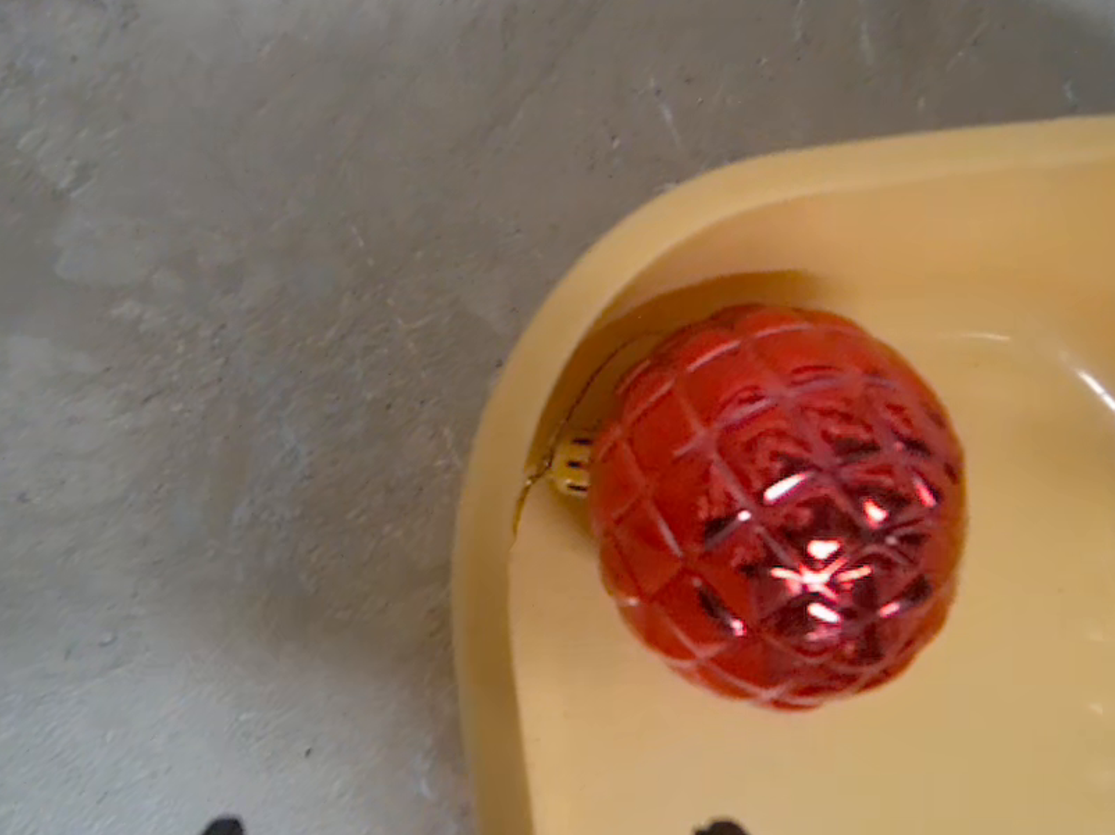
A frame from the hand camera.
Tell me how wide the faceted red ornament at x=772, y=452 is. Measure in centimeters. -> 5.1 cm
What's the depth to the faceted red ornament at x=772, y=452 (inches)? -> 4.9 in
